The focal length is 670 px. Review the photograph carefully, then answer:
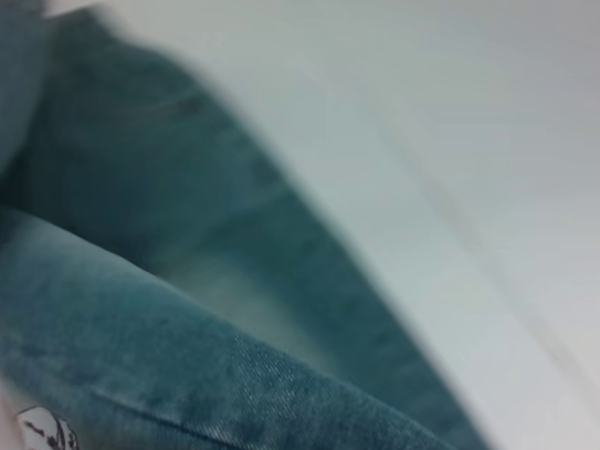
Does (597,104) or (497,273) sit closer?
(497,273)

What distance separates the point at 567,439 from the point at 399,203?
190mm

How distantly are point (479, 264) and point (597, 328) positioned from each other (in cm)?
8.7

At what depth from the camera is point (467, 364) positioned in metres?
0.395

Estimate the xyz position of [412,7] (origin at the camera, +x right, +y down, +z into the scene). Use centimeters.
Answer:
(11.4, -22.0, 67.9)

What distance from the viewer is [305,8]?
0.628 meters

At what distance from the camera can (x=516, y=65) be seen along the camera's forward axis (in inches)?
25.69

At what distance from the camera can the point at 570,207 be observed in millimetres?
534

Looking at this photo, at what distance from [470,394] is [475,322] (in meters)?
0.057

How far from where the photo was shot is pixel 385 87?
0.579 meters

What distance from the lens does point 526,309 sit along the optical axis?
0.445 metres

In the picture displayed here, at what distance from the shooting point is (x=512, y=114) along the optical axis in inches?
23.58

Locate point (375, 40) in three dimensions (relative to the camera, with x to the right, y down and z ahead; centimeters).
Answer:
(7.0, -17.1, 62.3)

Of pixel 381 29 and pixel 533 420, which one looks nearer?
pixel 533 420

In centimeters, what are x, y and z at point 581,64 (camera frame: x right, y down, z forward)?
(28.6, -16.3, 68.4)

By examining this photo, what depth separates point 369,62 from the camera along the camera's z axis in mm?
598

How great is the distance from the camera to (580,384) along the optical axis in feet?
1.341

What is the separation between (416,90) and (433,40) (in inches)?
3.41

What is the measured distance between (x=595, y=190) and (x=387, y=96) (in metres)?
0.188

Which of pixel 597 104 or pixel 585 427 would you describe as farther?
pixel 597 104

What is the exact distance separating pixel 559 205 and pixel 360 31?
241mm
